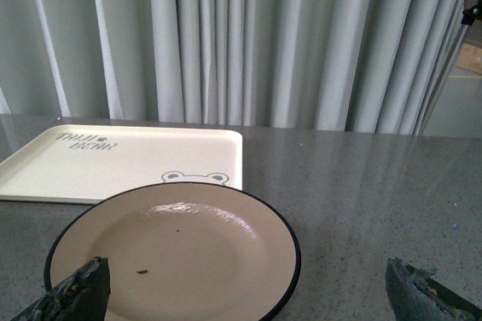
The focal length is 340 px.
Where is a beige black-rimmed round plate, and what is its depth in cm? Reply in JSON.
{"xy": [204, 257], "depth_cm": 34.4}
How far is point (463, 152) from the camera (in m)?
0.606
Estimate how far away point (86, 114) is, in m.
0.766
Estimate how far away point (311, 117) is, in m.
0.728
